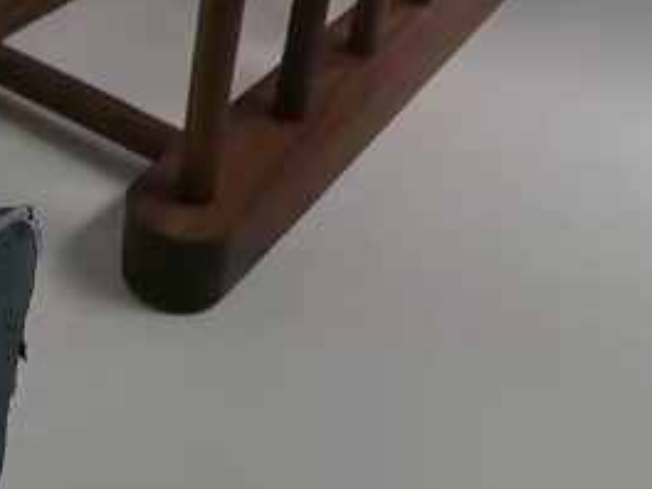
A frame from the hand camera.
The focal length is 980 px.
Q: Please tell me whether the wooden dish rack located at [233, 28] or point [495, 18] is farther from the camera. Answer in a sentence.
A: Comparing the wooden dish rack located at [233, 28] with point [495, 18], the object at greater depth is point [495, 18].
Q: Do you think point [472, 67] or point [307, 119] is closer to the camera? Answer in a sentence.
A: Comparing point [472, 67] with point [307, 119], the nearer to the camera is point [307, 119].
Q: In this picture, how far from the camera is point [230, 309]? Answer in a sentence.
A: Point [230, 309] lies at roughly 19.1 cm from the camera.
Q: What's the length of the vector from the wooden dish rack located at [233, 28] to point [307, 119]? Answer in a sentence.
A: Measured in 3D, the distance from the wooden dish rack located at [233, 28] to point [307, 119] is 4.6 cm.
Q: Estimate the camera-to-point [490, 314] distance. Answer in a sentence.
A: The camera sees point [490, 314] at a depth of 20.4 cm.
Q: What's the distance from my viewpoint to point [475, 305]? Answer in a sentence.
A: In camera coordinates, point [475, 305] has a depth of 20.5 cm.
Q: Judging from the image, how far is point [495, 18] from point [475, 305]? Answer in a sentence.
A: The direct distance between point [495, 18] and point [475, 305] works out to 12.7 cm.
